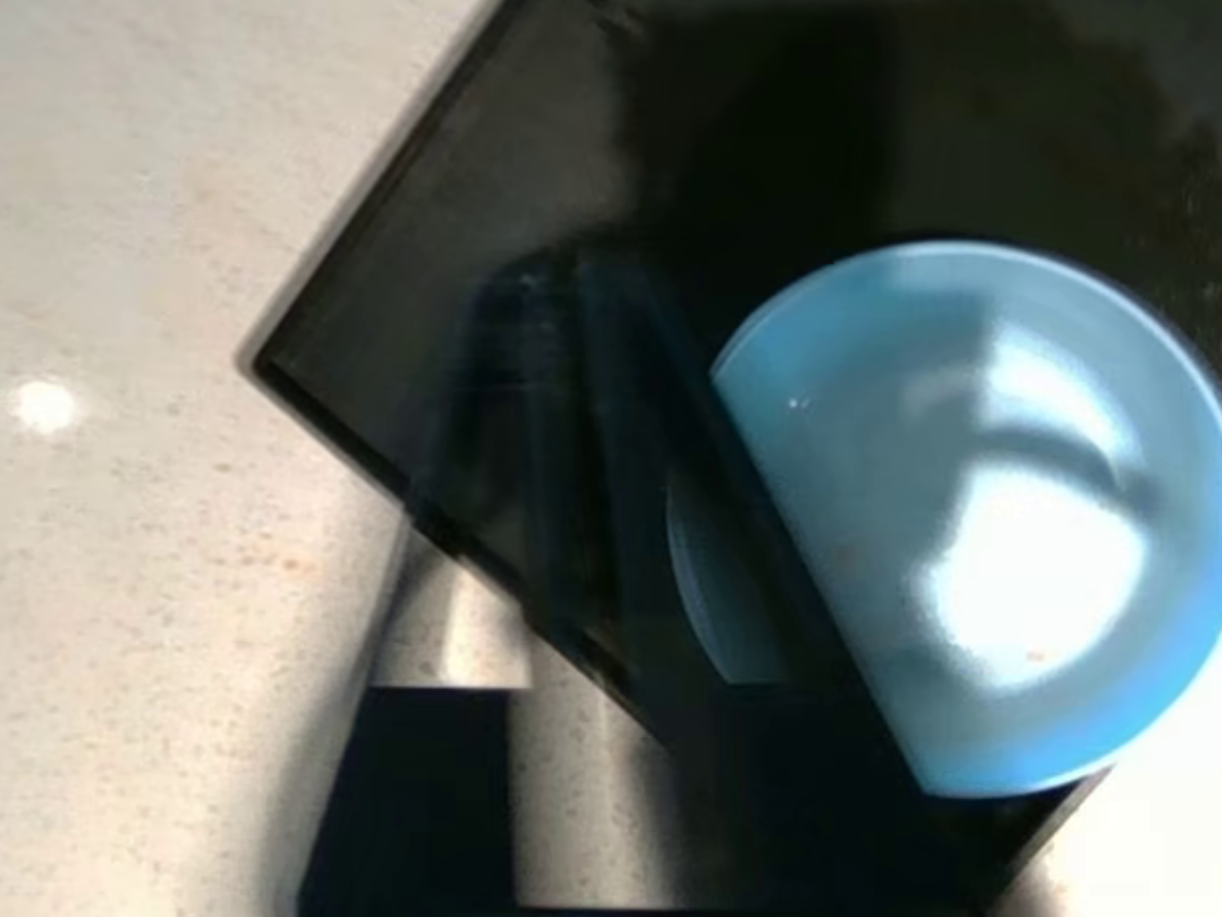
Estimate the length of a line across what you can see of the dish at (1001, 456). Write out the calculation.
Physical size ≈ 12.3 cm
Edges: (896, 247), (1140, 731)
Apparent size = √((1140 - 896)² + (731 - 247)²) = 542 px
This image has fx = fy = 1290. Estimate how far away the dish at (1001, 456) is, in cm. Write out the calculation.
Depth = focal length × physical size / apparent size = 1290 × 12.3 / 542 = 29.3 cm
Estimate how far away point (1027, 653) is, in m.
0.311
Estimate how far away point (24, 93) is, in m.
0.438
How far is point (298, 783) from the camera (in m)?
0.391
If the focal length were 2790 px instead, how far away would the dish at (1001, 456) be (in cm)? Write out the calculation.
Depth = focal length × physical size / apparent size = 2790 × 12.3 / 542 = 63.3 cm
